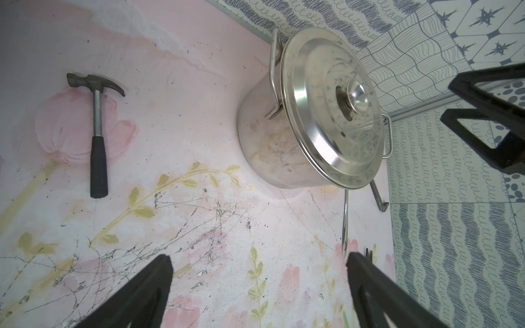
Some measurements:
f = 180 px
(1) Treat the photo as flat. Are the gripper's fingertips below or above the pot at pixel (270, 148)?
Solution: Below.
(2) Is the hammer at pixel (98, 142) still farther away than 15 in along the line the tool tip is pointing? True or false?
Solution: False.
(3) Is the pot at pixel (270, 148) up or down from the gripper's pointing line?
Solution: down
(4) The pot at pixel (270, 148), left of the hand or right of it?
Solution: right
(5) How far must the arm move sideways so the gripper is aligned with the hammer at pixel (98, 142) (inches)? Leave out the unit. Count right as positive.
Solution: -9.0
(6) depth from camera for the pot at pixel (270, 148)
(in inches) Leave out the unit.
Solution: 12.3
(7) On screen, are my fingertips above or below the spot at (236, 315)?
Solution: Above.
